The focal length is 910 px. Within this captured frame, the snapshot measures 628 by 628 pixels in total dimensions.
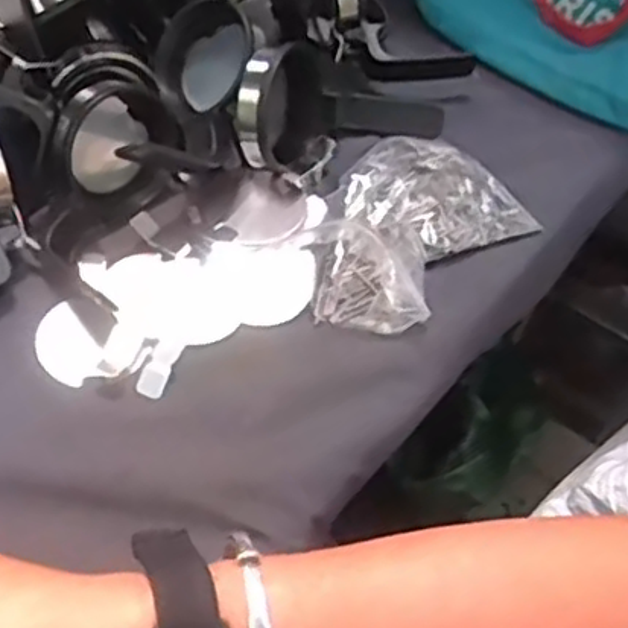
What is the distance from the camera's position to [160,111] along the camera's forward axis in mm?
508

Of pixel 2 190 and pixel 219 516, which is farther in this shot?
pixel 2 190

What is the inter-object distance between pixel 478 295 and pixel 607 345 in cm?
48.4

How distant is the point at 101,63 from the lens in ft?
1.676

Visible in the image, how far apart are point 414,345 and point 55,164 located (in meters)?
0.214

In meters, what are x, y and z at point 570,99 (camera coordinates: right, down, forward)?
(0.168, -0.140, 0.619)

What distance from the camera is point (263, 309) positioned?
0.483 metres

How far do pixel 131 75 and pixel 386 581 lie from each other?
323mm

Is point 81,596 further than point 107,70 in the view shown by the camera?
No

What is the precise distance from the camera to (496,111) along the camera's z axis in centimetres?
62.3

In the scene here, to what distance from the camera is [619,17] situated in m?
0.609

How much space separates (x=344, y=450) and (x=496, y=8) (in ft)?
1.161

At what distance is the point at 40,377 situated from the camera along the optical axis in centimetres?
44.7

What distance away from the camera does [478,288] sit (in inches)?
20.78

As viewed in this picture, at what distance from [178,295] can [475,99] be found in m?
0.264

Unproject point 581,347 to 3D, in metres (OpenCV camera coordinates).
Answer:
(0.283, 0.036, 0.987)

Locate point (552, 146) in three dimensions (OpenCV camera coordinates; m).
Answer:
(0.155, -0.109, 0.613)

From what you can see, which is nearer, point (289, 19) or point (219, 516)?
point (219, 516)

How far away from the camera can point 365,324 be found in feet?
1.598

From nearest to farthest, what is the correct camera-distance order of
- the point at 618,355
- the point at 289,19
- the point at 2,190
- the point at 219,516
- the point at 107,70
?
the point at 219,516, the point at 2,190, the point at 107,70, the point at 289,19, the point at 618,355

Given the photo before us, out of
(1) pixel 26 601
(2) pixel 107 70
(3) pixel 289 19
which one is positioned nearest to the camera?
(1) pixel 26 601

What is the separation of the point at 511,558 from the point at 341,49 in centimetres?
37.7

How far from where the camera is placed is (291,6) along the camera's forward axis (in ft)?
1.886
